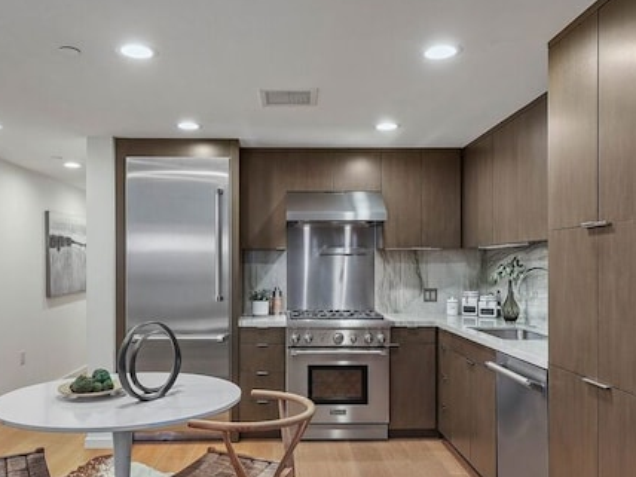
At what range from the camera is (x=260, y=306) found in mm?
4831

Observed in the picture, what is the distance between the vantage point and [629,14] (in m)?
2.02

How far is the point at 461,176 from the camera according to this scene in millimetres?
4907

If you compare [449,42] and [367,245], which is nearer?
[449,42]

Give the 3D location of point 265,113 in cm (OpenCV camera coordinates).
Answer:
(-35, -81, 369)

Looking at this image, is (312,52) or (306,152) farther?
(306,152)

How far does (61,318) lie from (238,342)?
305 centimetres

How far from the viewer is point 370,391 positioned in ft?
14.3

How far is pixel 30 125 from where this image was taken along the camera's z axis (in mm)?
3919

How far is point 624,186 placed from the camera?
6.63ft

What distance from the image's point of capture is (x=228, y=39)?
248 cm

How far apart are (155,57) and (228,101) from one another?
79 centimetres

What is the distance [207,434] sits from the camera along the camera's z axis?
4335 millimetres

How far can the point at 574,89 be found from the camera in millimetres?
2388

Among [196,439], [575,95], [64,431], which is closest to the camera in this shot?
[64,431]

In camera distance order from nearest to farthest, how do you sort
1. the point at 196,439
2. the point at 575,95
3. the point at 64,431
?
the point at 64,431 < the point at 575,95 < the point at 196,439

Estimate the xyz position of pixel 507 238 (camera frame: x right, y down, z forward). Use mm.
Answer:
(1284, 4, 3919)

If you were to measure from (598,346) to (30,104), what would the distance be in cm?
331

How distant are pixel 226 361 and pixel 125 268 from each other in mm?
1067

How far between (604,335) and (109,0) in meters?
2.21

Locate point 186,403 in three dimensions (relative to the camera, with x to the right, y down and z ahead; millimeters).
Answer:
(-547, 686, 2294)

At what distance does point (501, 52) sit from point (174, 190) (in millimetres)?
2608
